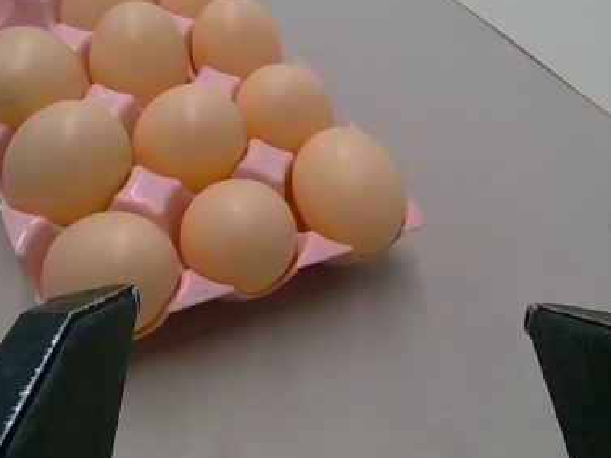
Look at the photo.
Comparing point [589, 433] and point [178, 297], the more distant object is point [178, 297].
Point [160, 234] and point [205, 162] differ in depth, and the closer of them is point [160, 234].
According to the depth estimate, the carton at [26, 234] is 0.20 m from the camera.
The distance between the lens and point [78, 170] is 0.21 m.
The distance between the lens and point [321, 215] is 0.22 m.
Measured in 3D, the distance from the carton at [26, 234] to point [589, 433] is 0.17 m.
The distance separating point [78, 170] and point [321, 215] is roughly 0.08 m.
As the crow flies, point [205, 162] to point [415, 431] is 0.12 m.
